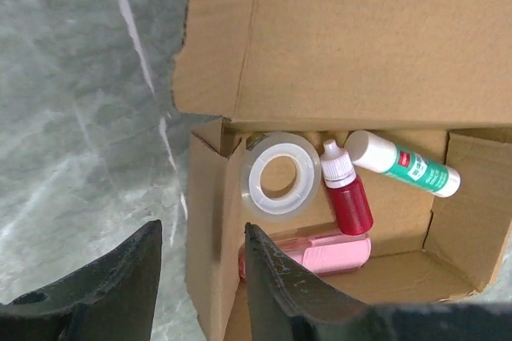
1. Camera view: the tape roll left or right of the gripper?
I'd say right.
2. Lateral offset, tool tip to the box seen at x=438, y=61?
10 centimetres to the right, approximately.
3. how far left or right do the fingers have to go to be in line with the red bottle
It comes to 8 centimetres to the right.
